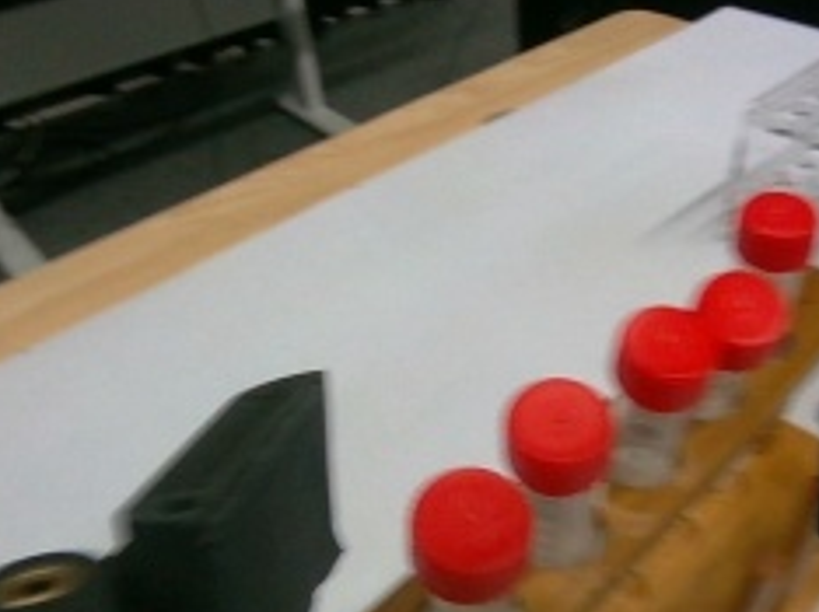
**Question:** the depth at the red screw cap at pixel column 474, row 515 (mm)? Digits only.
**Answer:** 125

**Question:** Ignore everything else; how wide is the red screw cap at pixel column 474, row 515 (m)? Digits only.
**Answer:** 0.019

